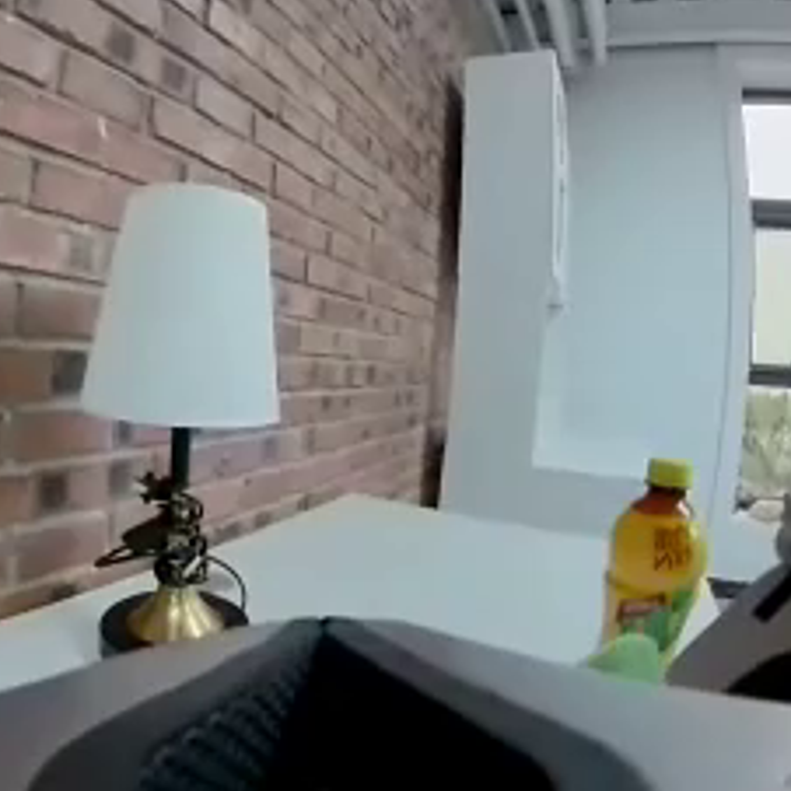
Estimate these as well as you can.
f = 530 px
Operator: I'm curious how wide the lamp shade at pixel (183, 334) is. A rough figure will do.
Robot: 12 cm
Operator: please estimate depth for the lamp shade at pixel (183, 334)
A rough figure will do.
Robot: 36 cm
